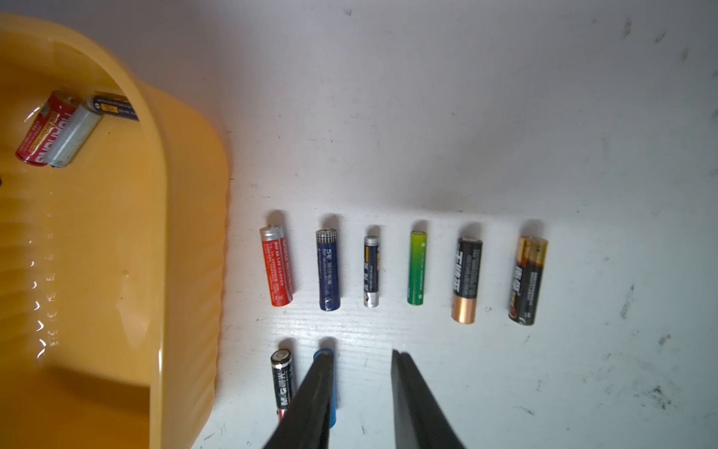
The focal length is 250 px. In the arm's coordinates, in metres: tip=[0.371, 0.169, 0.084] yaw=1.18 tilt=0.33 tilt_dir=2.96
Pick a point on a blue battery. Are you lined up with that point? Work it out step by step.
Blue battery: pixel (330, 301)
Spot straight below the gripper: (366, 295)
Offset right in the image ≈ -0.023 m
Offset up in the image ≈ -0.003 m
Image right, in the arm's axes = (cos(yaw), sin(yaw)) = (cos(1.18), sin(1.18)) = (0.381, 0.925)
Image up, in the arm's axes = (-sin(yaw), cos(yaw)) = (-0.925, 0.381)
Move = offset right × image right + offset up × image up = -0.023 × (0.381, 0.925) + (-0.003) × (-0.925, 0.381) = (-0.006, -0.022) m
New position = tip + move = (0.371, 0.169) + (-0.006, -0.022) = (0.365, 0.147) m
Distance to move = √((-0.006)² + (-0.022)²) = 0.023 m
Lined up (within 0.02 m)? 0.023 ≥ 0.02, so no
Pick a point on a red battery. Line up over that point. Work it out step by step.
Red battery: pixel (273, 234)
Spot straight below the gripper: (366, 295)
Offset right in the image ≈ -0.057 m
Offset up in the image ≈ 0.036 m
Image right, in the arm's axes = (cos(yaw), sin(yaw)) = (cos(1.18), sin(1.18)) = (0.381, 0.925)
Image up, in the arm's axes = (-sin(yaw), cos(yaw)) = (-0.925, 0.381)
Move = offset right × image right + offset up × image up = -0.057 × (0.381, 0.925) + 0.036 × (-0.925, 0.381) = (-0.055, -0.039) m
New position = tip + move = (0.371, 0.169) + (-0.055, -0.039) = (0.316, 0.130) m
Distance to move = √((-0.055)² + (-0.039)²) = 0.067 m
Lined up to begin with (within 0.02 m)? 0.067 ≥ 0.02, so no
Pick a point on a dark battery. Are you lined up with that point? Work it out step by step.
Dark battery: pixel (532, 247)
Spot straight below the gripper: (366, 295)
Offset right in the image ≈ 0.095 m
Offset up in the image ≈ 0.032 m
Image right, in the arm's axes = (cos(yaw), sin(yaw)) = (cos(1.18), sin(1.18)) = (0.381, 0.925)
Image up, in the arm's axes = (-sin(yaw), cos(yaw)) = (-0.925, 0.381)
Move = offset right × image right + offset up × image up = 0.095 × (0.381, 0.925) + 0.032 × (-0.925, 0.381) = (0.007, 0.100) m
New position = tip + move = (0.371, 0.169) + (0.007, 0.100) = (0.378, 0.269) m
Distance to move = √(0.007² + 0.100²) = 0.100 m
Lined up (within 0.02 m)? 0.100 ≥ 0.02, so no
